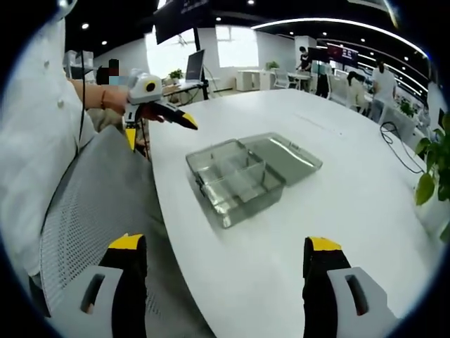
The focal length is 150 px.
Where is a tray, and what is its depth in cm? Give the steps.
Pixel: (240, 184)
Endpoints: (202, 194), (265, 162)
Span in the image = √((265 − 202)² + (194 − 162)²) = 71 px
Real span ≈ 11.5 cm
Depth = focal length × real span ÷ span in the image = 150 × 11.5 ÷ 71 = 24.3 cm
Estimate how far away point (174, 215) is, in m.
0.240
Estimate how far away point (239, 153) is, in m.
0.282
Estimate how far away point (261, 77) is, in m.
3.424
